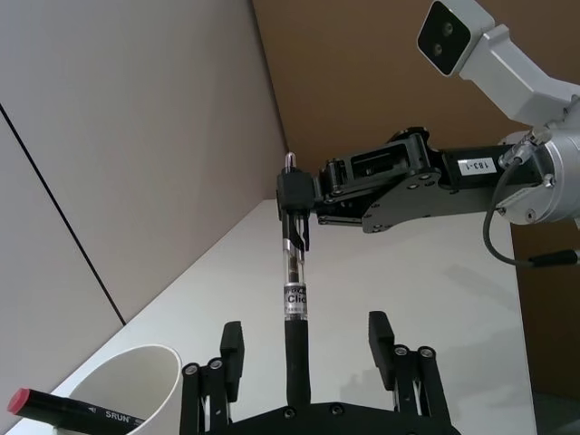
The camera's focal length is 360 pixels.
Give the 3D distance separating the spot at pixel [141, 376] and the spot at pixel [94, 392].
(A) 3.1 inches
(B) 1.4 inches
(B)
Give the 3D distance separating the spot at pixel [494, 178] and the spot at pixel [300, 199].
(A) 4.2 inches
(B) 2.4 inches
(A)
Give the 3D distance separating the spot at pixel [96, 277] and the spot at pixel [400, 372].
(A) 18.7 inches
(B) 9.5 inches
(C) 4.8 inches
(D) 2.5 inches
(A)
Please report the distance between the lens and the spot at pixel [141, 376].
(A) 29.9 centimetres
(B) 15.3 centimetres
(A)
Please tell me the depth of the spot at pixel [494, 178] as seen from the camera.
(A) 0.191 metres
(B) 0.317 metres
(A)
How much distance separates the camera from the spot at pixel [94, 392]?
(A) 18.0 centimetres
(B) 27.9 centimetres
(B)
